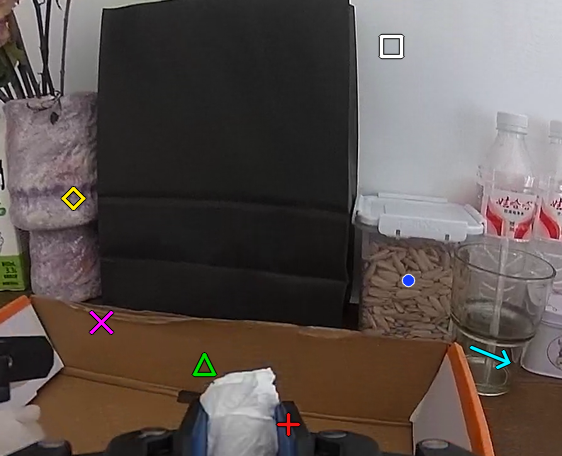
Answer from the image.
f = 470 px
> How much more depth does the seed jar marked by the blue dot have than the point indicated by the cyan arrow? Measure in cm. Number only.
6.5
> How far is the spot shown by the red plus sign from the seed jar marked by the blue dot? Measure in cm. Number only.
32.1
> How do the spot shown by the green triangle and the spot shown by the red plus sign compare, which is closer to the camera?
spot shown by the red plus sign
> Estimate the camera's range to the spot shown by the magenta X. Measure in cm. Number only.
33.4
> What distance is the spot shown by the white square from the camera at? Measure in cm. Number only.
46.9
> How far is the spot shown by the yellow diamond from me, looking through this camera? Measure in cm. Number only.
47.2
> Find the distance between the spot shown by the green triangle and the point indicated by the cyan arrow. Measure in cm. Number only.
24.6
